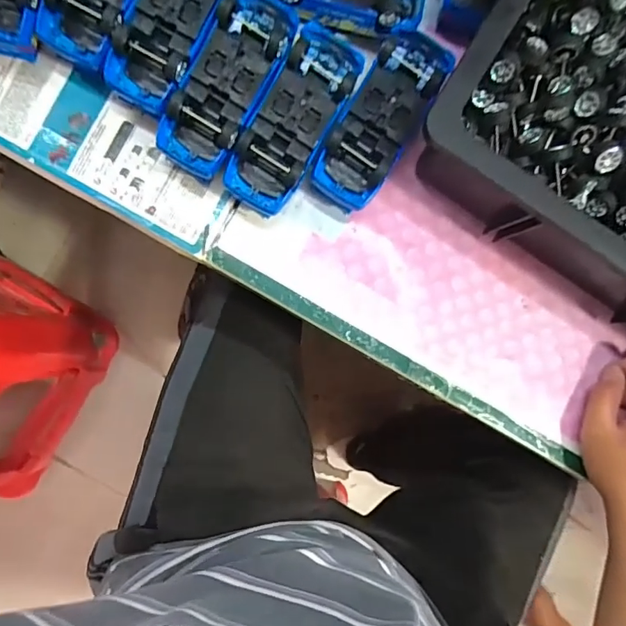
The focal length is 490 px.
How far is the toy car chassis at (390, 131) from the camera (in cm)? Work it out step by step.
Opposite edges: (429, 36), (331, 201)
True span ≈ 14.7 cm
Apparent span = √((429 - 331)² + (201 - 36)²) = 192 px
Depth = focal length · true span / apparent span = 490 · 14.7 / 192 = 37.5 cm
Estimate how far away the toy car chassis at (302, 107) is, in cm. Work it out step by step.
Opposite edges: (338, 35), (243, 204)
True span ≈ 14.6 cm
Apparent span = √((338 - 243)² + (204 - 35)²) = 194 px
Depth = focal length · true span / apparent span = 490 · 14.6 / 194 = 36.9 cm
